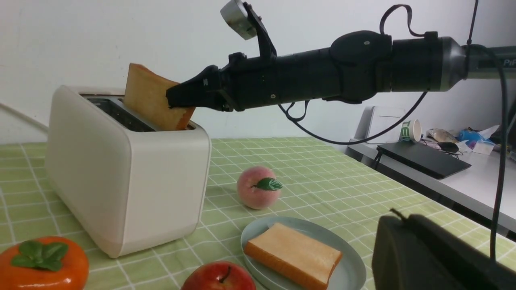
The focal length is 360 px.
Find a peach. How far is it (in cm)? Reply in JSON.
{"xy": [259, 185], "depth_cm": 62.5}
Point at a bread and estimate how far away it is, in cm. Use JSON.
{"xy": [305, 260], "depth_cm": 49.0}
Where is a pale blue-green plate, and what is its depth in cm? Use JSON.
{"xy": [348, 276], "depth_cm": 53.0}
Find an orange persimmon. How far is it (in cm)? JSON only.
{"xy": [43, 263], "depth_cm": 34.1}
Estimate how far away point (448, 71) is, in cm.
35.1
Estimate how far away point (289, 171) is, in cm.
87.1
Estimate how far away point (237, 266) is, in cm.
38.5
